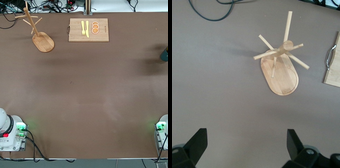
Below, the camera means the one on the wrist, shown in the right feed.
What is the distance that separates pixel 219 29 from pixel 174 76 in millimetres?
295

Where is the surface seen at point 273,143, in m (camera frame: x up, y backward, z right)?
(-0.291, -0.653, 0.086)

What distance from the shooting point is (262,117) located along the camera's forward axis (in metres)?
0.639

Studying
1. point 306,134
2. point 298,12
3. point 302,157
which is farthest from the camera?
point 306,134

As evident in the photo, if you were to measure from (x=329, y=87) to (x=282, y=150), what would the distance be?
37.6cm

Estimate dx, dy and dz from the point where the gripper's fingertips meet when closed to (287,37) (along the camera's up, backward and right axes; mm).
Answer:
(187, -192, 92)

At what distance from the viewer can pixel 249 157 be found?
0.657 m

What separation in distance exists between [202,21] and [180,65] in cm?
21.8

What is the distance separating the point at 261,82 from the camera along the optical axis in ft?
2.048

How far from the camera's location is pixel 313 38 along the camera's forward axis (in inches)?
24.05

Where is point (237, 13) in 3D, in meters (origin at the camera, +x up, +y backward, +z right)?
(0.310, -0.595, -0.079)

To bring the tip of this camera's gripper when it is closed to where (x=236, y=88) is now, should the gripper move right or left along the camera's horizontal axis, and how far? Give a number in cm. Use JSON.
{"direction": "left", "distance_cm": 7.7}

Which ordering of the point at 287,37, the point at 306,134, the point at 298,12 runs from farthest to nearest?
the point at 306,134
the point at 298,12
the point at 287,37

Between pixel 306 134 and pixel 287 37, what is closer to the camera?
pixel 287 37

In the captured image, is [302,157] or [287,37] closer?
[302,157]

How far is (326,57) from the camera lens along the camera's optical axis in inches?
24.36

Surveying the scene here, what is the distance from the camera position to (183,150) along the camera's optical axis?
4.16 inches

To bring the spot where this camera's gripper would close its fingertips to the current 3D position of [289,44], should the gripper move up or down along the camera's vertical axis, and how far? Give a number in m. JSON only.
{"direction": "up", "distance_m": 0.157}

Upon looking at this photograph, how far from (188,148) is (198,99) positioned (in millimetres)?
555

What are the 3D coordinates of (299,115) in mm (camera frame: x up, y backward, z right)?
(-149, -642, 207)

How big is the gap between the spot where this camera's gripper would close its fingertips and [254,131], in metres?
0.508

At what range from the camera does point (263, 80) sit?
2.046 feet

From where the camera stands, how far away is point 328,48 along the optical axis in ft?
2.018

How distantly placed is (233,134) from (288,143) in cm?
55.6

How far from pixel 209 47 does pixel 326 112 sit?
0.625 m

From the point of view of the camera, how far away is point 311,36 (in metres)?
0.610

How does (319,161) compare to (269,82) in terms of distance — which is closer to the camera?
(319,161)
